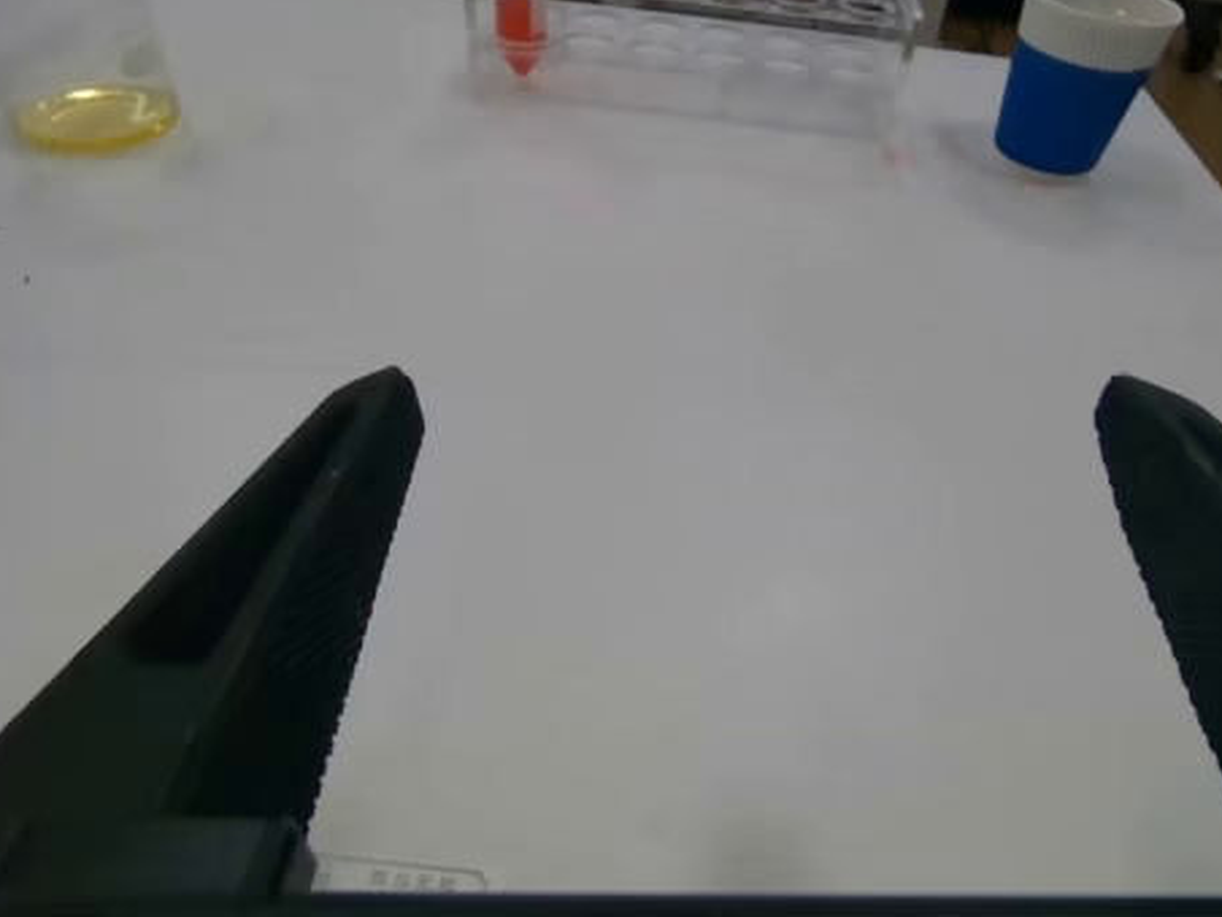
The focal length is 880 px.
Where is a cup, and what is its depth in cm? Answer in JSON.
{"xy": [1098, 22], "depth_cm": 42.0}
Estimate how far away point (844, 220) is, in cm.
44.1
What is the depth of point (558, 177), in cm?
44.6
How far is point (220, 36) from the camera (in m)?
0.528
